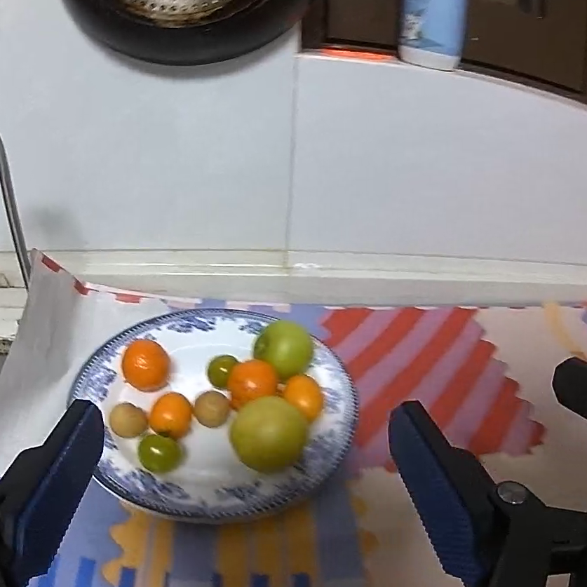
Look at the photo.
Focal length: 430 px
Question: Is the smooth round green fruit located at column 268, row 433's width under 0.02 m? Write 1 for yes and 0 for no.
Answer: 0

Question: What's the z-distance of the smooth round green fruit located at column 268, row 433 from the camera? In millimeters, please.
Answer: about 251 mm

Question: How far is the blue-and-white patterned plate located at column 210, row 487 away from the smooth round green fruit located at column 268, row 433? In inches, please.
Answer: about 2.1 in

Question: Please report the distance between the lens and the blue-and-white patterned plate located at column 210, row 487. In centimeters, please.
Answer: about 25.2 cm

